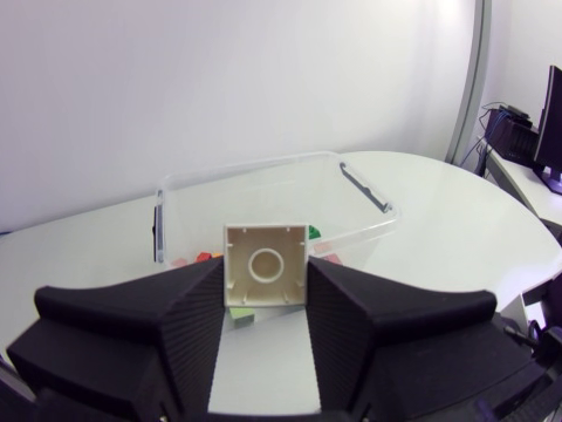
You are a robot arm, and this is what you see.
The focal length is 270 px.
How much is the distance from the cream brick near x=267, y=269 to the spot at pixel x=471, y=111?
a: 60.5in b: 39.2in
b
Report the point-to-point distance between the spot at pixel x=253, y=111 and the spot at pixel x=363, y=263.
a: 39.0in b: 18.0in
b
For my depth test, please say which of the spot at pixel x=280, y=43 and the cream brick near x=267, y=269 is the farther object.
a: the cream brick near x=267, y=269 b: the spot at pixel x=280, y=43
b
Does the spot at pixel x=363, y=263 lie farther from the camera than the spot at pixel x=477, y=190?
a: No b: Yes
a
